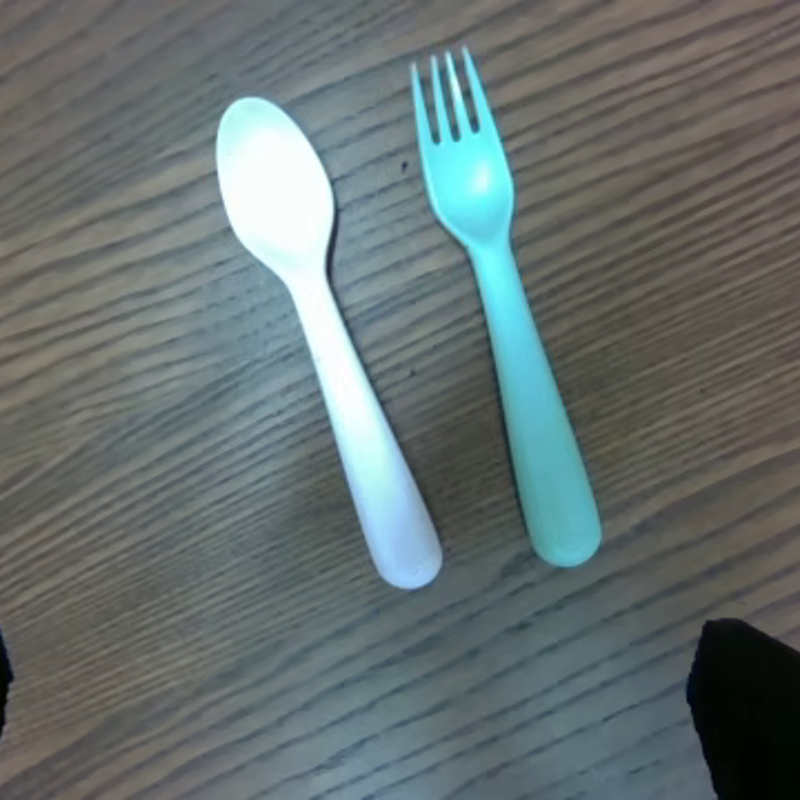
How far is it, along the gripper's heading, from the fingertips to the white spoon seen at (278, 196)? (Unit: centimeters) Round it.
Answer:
15 centimeters
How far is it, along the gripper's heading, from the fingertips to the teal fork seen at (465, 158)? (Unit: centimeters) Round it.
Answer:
16 centimeters
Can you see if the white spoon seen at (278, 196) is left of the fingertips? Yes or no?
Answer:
yes
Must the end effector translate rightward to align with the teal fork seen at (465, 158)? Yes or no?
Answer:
yes
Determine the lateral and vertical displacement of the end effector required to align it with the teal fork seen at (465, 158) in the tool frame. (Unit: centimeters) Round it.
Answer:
4 centimeters right and 5 centimeters up
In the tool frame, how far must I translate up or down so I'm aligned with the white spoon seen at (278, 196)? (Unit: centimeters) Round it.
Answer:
4 centimeters up
